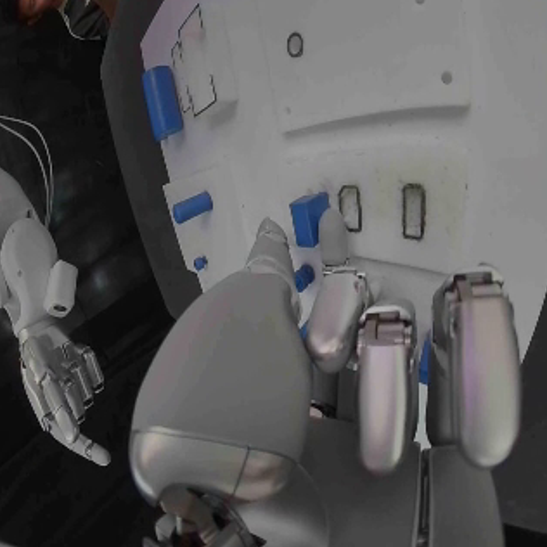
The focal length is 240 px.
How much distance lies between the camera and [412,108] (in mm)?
88

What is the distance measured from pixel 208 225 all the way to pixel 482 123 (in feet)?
0.76

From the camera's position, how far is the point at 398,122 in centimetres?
10.1

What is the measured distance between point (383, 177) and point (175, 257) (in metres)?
0.34

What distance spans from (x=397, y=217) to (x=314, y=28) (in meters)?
0.10

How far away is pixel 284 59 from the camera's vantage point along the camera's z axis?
0.404 feet

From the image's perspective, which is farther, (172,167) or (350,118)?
(172,167)

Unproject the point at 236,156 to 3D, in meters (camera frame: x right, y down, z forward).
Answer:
(-0.032, -0.079, 0.190)

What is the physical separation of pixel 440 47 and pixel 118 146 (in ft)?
1.77

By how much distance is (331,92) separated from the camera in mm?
112

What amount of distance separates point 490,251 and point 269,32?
0.544 ft

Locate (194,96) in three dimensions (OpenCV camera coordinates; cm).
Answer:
(-6.7, -11.6, 17.0)

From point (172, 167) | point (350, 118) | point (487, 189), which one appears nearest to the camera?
point (487, 189)

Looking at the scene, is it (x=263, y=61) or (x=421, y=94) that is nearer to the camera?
(x=421, y=94)

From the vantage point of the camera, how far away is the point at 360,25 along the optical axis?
88 mm

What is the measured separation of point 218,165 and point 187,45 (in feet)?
0.30

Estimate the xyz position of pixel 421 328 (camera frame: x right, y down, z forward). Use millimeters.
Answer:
(94, 28, 130)

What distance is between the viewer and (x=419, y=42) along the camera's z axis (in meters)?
0.07

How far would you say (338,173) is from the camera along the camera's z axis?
0.420ft

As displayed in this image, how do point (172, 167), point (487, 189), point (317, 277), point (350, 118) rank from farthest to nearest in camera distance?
point (172, 167)
point (317, 277)
point (350, 118)
point (487, 189)

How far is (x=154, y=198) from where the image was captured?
1.165 feet

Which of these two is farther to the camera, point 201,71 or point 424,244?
point 201,71

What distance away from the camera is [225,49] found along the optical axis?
0.496ft
